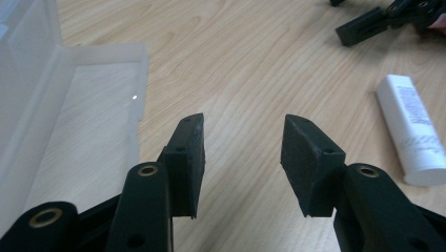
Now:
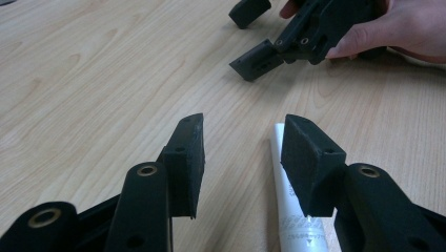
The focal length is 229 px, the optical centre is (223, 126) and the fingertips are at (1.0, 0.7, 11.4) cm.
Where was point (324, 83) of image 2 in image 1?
[416, 54]
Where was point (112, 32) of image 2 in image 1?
[222, 1]
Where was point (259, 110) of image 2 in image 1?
[361, 69]
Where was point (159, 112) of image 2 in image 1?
[277, 64]
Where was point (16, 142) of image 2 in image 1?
[167, 74]
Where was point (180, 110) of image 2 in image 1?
[294, 64]
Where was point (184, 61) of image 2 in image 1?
[289, 28]
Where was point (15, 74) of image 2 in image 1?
[152, 27]
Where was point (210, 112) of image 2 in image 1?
[320, 67]
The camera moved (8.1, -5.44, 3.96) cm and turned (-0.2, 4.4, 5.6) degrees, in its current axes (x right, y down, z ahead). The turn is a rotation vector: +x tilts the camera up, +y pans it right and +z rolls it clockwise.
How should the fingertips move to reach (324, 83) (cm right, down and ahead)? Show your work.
Same point in image 1: (416, 54)
Lens distortion: small
Corrected for the turn = (416, 54) rotated by (0.2, -4.4, -5.6) degrees = (381, 41)
Disparity in x = 381 - 324 = 57 px
Pixels from centre = 381 - 223 = 158 px
Depth = (focal length × move right - pixels from centre × move ahead) / disparity = (229 × 8.1 - 158 × 3.96) / 57 = (1854.9 - 625.68) / 57 = 1229.22 / 57 = 21.6 cm
Right of the camera = (x - centre x) × depth / focal length = (324 - 223) × 21.6 / 229 = 9.5 cm
Down from the camera = (y - centre y) × depth / focal length = (83 - 126) × 21.6 / 229 = -4.1 cm
Offset = (right, down, depth) - fingertips = (9.5, -4.1, 21.6) - (1.0, 0.7, 11.4) = (8.5, -4.8, 10.2) cm
Would closing now pinch that exact spot? no
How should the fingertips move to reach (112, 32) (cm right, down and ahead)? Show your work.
Same point in image 1: (222, 1)
Lens distortion: small
Corrected for the turn = (222, 1) rotated by (0.2, -4.4, -5.6) degrees = (192, 1)
Disparity in x = 192 - 112 = 80 px
Pixels from centre = 192 - 223 = -31 px
Depth = (focal length × move right - pixels from centre × move ahead) / disparity = (229 × 8.1 - (-31) × 3.96) / 80 = (1854.9 - (-122.76)) / 80 = 1977.66 / 80 = 24.7 cm
Right of the camera ≈ -12.1 cm
Down from the camera ≈ -10.2 cm
Offset = (right, down, depth) - fingertips = (-12.1, -10.2, 24.7) - (1.0, 0.7, 11.4) = (-13.1, -10.9, 13.3) cm
Would closing now pinch that exact spot? no
